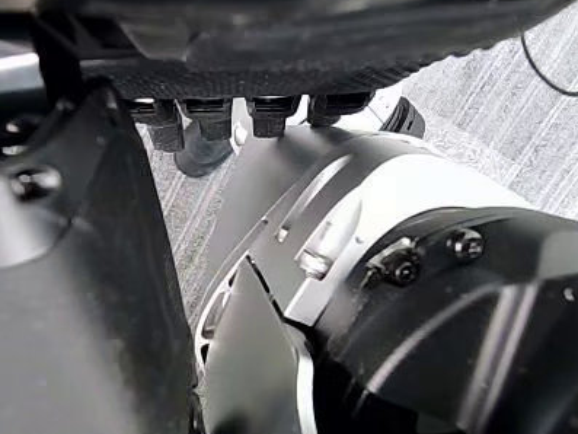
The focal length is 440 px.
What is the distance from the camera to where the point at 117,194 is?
0.06 meters

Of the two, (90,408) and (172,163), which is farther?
(172,163)

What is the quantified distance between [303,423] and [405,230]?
0.07 m

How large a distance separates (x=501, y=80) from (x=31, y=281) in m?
0.71

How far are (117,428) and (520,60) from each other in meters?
0.71

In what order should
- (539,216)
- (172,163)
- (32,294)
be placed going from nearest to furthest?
(32,294) < (539,216) < (172,163)

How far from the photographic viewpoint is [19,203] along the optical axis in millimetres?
42

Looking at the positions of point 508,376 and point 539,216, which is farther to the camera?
point 539,216

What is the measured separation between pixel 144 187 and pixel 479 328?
0.07 meters

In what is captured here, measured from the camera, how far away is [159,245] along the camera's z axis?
0.214 feet

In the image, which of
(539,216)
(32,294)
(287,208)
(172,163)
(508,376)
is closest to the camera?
(32,294)

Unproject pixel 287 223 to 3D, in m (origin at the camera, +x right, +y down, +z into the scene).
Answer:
(-0.001, 0.003, 0.157)

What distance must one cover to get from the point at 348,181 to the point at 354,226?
0.02m

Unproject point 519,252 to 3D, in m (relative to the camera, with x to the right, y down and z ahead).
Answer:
(0.050, 0.008, 0.102)

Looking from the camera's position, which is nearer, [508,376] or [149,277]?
[149,277]

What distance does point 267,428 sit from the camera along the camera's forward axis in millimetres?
92

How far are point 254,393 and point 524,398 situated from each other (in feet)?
0.18

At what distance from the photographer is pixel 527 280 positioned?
95mm

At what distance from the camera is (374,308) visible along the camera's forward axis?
0.361 ft

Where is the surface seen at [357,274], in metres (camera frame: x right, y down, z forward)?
(0.019, 0.016, 0.128)

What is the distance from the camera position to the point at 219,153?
59.8cm

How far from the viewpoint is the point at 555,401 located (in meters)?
0.08

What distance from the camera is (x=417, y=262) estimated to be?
112 millimetres
